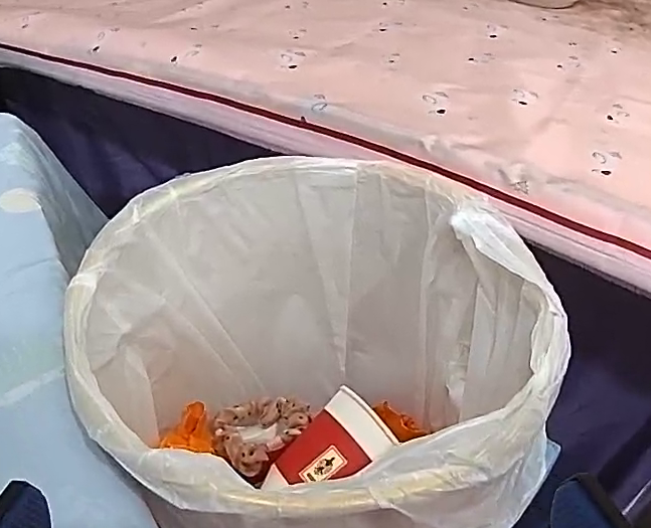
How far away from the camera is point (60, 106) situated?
0.822 m

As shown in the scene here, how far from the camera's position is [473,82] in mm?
458

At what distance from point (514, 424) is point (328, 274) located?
228 mm

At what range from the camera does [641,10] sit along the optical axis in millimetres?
691

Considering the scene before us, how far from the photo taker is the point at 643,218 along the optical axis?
32.1 cm

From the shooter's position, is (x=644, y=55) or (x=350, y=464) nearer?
(x=350, y=464)

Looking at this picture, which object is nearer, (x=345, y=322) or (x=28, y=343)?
(x=28, y=343)

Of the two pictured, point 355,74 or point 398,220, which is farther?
point 355,74

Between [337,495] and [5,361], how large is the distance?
18.3cm

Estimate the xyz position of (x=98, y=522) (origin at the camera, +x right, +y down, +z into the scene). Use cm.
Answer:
(-9.0, 10.1, 22.0)

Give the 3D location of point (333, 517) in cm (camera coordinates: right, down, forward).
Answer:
(0.3, 9.2, 21.5)

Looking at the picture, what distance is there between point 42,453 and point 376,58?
0.393 m

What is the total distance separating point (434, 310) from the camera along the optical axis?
15.76 inches

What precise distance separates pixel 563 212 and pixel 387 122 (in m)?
0.128

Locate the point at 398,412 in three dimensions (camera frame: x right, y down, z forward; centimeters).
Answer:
(5.6, 11.2, 46.1)

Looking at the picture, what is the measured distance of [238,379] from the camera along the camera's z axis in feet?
1.492

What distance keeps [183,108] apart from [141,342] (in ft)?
0.681

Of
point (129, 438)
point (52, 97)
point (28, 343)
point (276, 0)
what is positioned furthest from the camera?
point (52, 97)

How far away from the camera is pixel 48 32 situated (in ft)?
1.864

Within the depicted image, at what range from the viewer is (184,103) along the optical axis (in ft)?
1.543

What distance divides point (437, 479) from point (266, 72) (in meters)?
0.334

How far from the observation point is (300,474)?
36.4 cm

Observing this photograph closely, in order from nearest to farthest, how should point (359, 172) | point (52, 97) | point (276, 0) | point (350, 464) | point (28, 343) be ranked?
point (28, 343)
point (350, 464)
point (359, 172)
point (276, 0)
point (52, 97)
